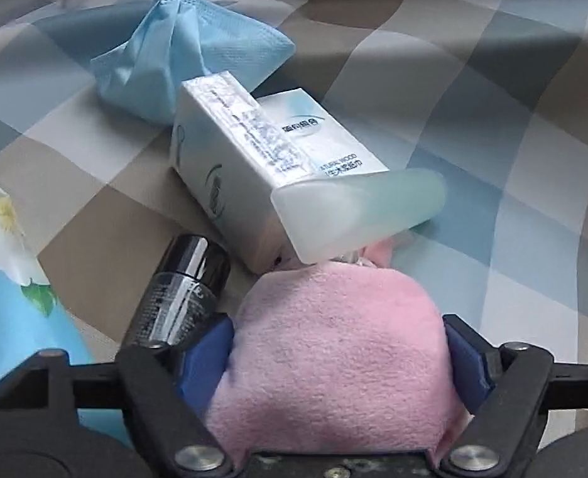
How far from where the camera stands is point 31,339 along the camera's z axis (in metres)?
0.12

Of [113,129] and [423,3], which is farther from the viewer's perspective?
[423,3]

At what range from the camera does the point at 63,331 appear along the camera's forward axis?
0.14 metres

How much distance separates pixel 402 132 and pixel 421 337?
6.86 inches

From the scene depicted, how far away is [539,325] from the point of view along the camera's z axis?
0.709 feet

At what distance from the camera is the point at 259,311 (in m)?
0.14

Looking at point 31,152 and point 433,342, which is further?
point 31,152

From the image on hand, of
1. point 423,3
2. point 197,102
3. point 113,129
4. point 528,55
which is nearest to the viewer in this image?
point 197,102

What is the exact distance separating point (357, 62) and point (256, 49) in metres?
0.07

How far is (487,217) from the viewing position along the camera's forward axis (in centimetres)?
25.4

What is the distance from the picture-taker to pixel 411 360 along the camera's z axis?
0.12 metres

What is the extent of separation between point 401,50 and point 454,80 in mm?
38

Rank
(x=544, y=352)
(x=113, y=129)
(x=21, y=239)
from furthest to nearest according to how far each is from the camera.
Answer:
(x=113, y=129), (x=21, y=239), (x=544, y=352)

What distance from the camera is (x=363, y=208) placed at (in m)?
0.17

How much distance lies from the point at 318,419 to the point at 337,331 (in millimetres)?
25

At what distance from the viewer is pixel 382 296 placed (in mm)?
137

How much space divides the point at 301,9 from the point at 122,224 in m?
0.19

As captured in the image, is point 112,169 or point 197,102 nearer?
point 197,102

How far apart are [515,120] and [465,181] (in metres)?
0.06

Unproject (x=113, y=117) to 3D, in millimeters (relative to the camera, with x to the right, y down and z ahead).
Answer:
(-98, -64, 234)

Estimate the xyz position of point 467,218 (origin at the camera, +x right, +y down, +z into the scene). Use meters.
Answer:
(0.096, -0.011, 0.250)

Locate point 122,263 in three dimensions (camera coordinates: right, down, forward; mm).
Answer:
(-71, 11, 186)

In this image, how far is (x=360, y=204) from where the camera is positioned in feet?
0.55
